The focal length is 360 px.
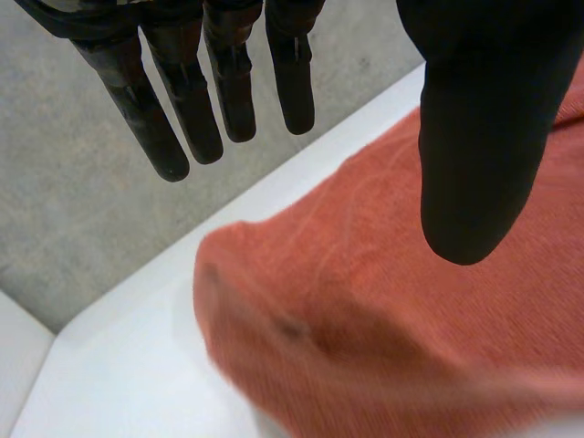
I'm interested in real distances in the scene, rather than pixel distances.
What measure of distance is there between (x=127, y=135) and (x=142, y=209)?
0.431 ft

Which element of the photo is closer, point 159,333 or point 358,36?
point 159,333

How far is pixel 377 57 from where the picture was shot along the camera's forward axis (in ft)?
2.439

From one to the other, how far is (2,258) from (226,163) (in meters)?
0.405

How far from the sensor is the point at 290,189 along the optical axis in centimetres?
59.6

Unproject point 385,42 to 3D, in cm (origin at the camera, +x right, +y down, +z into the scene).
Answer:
(19.3, -37.5, 74.2)

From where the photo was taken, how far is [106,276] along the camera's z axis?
65.1 centimetres

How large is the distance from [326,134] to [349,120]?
0.054 metres

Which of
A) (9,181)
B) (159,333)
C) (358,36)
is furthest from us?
(358,36)

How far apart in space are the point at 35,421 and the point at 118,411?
0.495 ft

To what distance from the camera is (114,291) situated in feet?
2.107

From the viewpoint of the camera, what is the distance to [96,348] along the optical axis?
1.641 ft

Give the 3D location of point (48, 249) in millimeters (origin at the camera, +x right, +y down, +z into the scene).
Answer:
(-417, 47, 607)

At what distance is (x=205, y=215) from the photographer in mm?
690

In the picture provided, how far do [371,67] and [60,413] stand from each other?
774mm

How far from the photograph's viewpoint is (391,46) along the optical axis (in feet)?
2.453

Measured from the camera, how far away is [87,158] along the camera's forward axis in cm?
59.6

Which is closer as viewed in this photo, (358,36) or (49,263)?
(49,263)

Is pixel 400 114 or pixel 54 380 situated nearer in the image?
pixel 54 380

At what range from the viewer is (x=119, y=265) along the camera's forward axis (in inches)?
25.78

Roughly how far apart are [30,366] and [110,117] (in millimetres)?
406

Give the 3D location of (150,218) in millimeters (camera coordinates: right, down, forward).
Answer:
(-262, -6, 655)

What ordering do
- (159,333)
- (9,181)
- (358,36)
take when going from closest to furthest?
(159,333), (9,181), (358,36)
